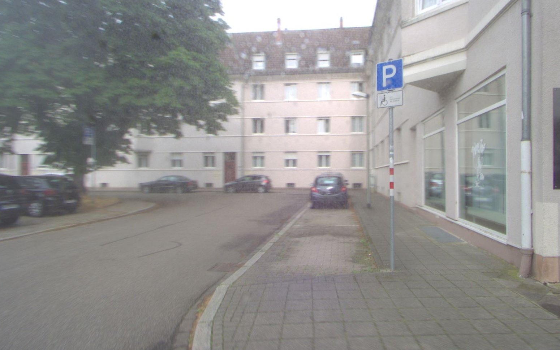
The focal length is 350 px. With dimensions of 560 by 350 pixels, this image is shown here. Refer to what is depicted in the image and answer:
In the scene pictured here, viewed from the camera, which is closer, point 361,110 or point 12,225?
point 12,225

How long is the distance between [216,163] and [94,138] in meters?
17.9

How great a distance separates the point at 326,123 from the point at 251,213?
20.2 m

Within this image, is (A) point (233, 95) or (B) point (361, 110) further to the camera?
(B) point (361, 110)

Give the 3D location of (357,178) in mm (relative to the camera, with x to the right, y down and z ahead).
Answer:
(6906, 335, 31408)

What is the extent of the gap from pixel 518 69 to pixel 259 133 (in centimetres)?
2871

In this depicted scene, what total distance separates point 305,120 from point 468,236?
25809mm

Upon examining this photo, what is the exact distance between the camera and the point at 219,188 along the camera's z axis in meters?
33.5

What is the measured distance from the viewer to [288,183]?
32.6m

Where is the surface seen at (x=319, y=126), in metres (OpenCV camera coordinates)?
(3.64, -4.26, 32.46)

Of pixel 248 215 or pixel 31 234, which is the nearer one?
pixel 31 234

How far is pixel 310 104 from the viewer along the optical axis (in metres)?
32.1

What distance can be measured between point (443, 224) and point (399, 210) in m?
4.94

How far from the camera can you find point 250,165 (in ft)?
109

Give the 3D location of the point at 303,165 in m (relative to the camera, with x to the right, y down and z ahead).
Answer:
(2.18, -0.85, 32.24)

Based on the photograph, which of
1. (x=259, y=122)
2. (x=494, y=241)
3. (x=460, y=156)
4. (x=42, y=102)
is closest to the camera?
(x=494, y=241)

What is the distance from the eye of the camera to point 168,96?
16.0m

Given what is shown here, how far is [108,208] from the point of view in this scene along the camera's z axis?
15579 mm

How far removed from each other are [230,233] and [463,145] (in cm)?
597

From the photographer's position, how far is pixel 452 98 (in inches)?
314

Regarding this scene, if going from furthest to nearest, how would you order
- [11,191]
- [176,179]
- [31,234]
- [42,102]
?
1. [176,179]
2. [42,102]
3. [11,191]
4. [31,234]

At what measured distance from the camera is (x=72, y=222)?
40.1 ft

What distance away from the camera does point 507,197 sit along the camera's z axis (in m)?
6.19
